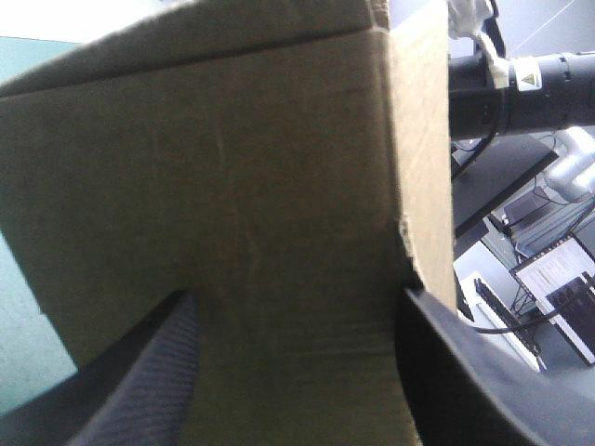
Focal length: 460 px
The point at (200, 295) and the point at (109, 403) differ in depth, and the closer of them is the point at (109, 403).
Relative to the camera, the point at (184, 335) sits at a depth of 10.4 centimeters.
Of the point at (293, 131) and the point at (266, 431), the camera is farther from the point at (266, 431).
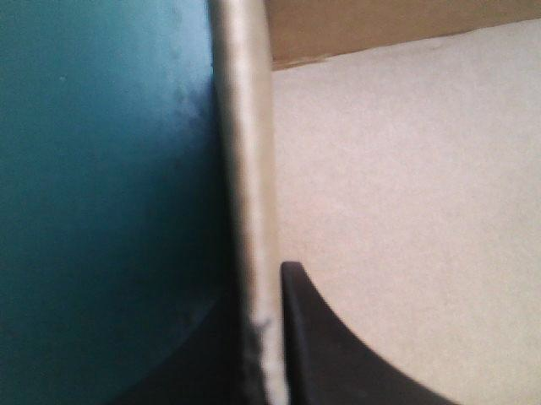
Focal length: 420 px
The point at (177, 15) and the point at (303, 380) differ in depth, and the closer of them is the point at (303, 380).
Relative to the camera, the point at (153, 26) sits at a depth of 12.6 centimeters.
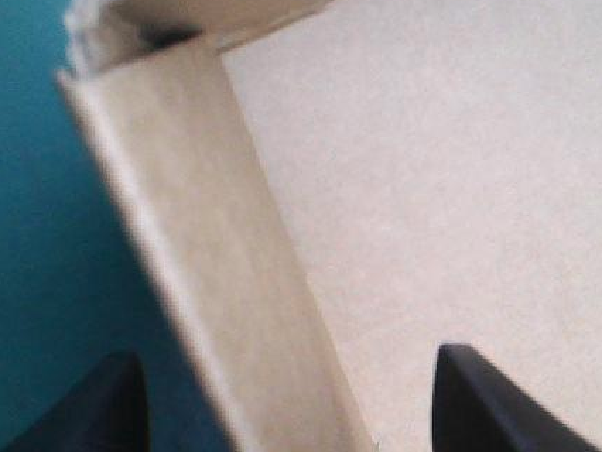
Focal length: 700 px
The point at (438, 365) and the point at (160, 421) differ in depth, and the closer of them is the point at (438, 365).
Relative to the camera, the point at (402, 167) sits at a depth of 17.2 centimeters.
